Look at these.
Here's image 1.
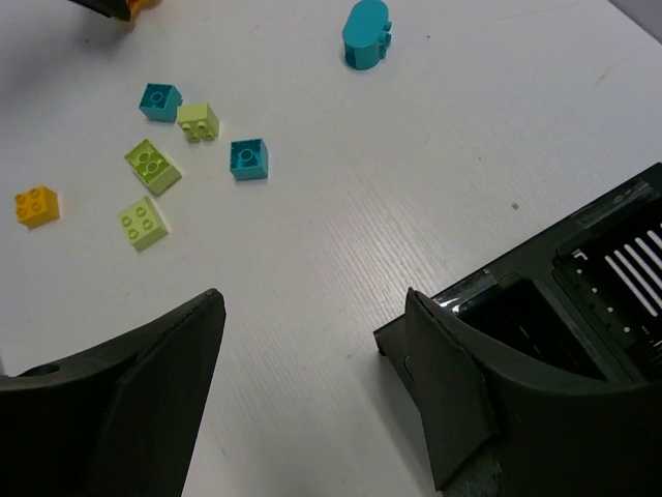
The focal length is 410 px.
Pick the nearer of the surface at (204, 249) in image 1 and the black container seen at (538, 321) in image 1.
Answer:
the black container seen at (538, 321) in image 1
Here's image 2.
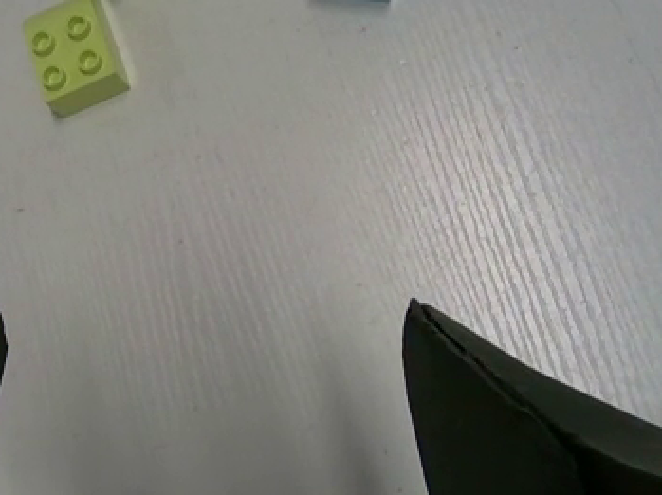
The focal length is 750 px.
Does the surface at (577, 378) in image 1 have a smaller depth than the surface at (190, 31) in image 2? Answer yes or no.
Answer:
yes
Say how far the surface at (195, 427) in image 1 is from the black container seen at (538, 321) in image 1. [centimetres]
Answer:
approximately 19.0 cm
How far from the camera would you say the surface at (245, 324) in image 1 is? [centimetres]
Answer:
approximately 36.0 cm
